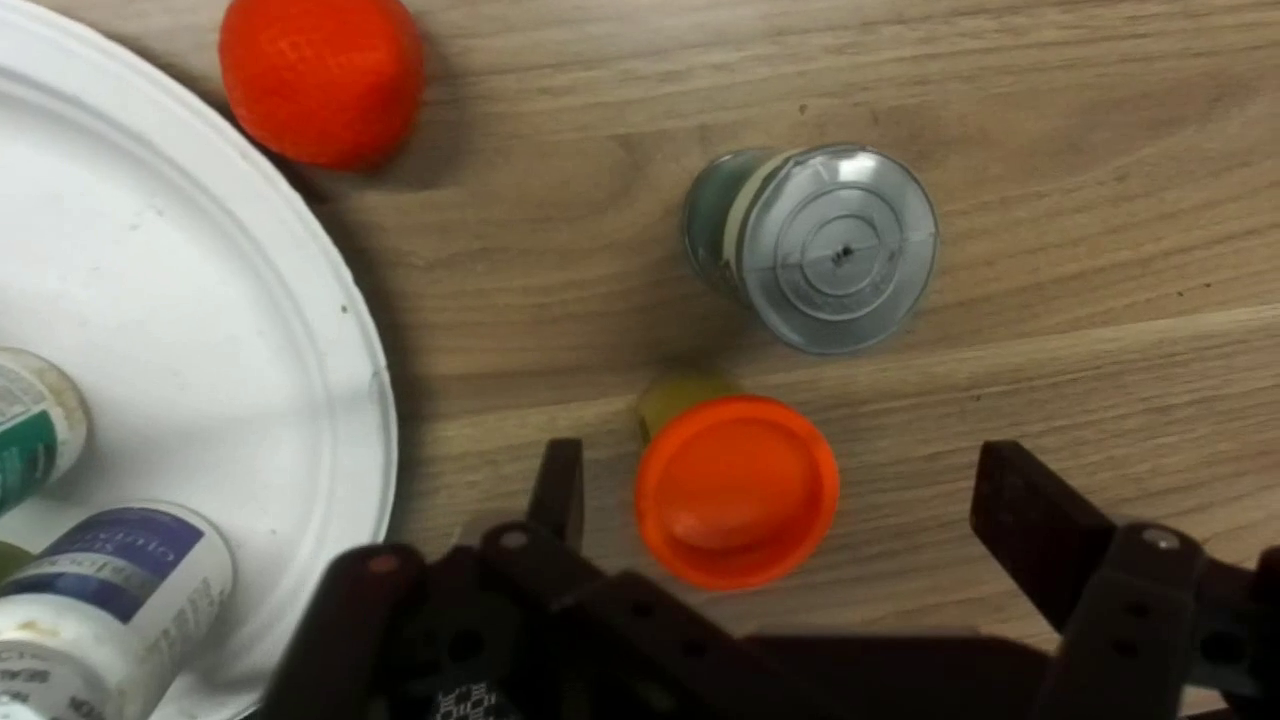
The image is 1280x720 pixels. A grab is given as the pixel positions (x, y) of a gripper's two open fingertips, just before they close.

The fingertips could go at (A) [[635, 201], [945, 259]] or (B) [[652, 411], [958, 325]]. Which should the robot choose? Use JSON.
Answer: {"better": "A", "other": "slips"}

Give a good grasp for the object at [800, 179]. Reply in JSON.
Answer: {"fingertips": [[748, 363], [844, 104]]}

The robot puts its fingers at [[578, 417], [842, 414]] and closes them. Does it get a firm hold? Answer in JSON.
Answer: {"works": true}

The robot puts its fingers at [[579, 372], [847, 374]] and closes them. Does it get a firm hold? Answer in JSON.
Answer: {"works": false, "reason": "blocked"}

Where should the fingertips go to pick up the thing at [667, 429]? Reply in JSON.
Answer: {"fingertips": [[601, 519], [825, 388]]}

